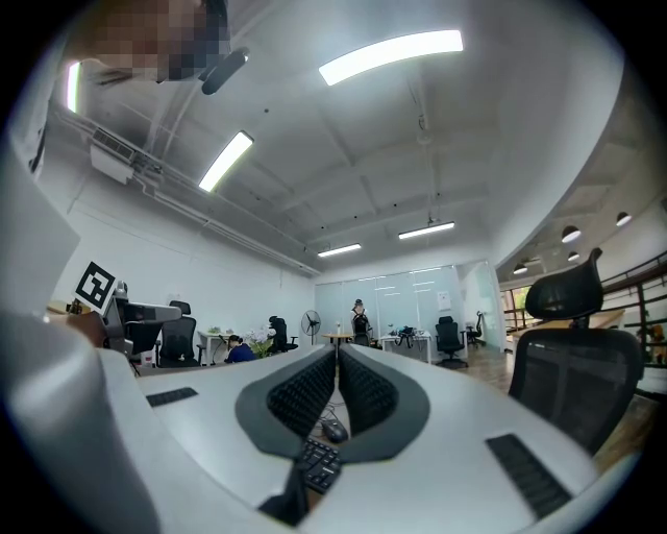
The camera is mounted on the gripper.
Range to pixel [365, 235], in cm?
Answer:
426 cm
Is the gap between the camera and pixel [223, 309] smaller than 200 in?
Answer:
yep
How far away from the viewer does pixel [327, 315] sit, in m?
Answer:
4.42 m
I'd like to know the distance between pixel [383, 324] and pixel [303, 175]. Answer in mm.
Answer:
3658 mm
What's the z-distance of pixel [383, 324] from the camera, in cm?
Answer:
362 cm
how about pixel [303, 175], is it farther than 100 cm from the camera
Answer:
yep
